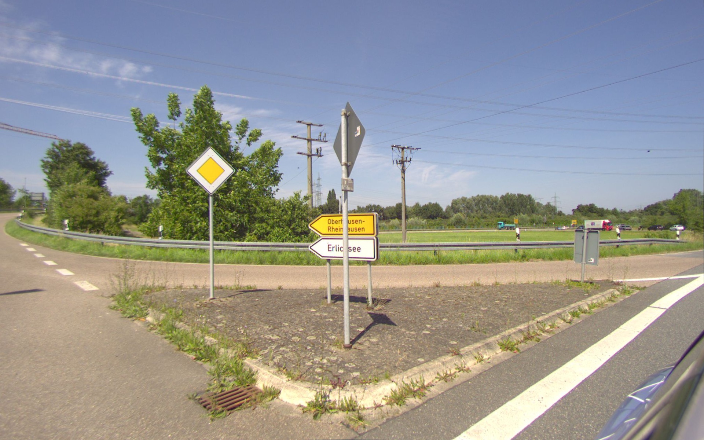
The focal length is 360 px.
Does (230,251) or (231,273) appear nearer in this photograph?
(231,273)

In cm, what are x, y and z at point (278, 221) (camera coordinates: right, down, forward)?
(-334, 27, 1777)

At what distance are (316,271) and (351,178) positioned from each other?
777cm

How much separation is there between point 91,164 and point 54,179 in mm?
24349

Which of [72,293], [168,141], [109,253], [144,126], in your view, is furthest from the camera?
[168,141]

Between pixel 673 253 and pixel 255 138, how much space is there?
23.0 meters

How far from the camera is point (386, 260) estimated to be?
1376cm

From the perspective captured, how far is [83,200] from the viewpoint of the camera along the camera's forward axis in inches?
1139

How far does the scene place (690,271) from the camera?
11.4 meters

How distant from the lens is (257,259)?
13.7 m

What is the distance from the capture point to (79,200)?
28518 millimetres

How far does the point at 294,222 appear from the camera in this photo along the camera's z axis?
18.2 m

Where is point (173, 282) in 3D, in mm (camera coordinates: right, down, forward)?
(-4378, 1609, 9190)

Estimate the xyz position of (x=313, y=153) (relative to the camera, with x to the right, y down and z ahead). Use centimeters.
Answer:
(-467, -823, 4999)

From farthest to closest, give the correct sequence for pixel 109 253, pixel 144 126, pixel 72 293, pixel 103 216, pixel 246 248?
pixel 103 216, pixel 144 126, pixel 109 253, pixel 246 248, pixel 72 293

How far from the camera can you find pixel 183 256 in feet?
46.8

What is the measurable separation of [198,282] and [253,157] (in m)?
12.1

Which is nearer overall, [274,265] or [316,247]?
[316,247]

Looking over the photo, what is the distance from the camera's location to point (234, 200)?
17.6 m

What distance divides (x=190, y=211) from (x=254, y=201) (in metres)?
3.15

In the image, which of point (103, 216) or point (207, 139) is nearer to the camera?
point (207, 139)

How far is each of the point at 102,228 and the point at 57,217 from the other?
3944 millimetres

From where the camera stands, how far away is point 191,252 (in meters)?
14.5
